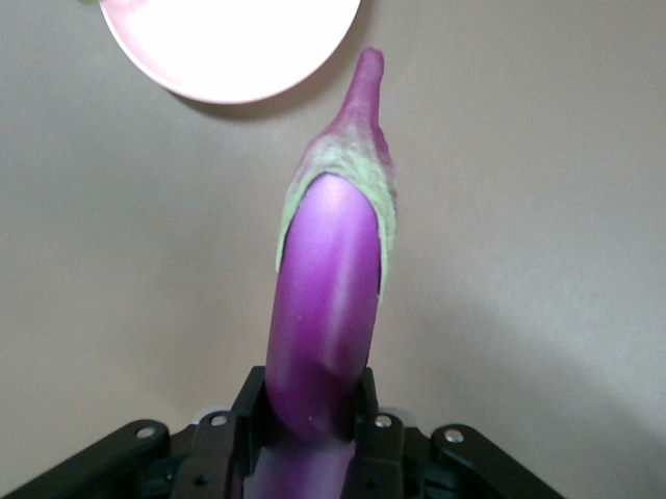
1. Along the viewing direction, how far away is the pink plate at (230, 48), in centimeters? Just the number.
30.2
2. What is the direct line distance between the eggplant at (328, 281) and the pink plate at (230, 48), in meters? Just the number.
0.264
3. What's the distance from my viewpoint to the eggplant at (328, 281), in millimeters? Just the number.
109
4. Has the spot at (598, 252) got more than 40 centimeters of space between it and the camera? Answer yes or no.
no
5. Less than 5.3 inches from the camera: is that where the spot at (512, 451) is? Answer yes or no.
no
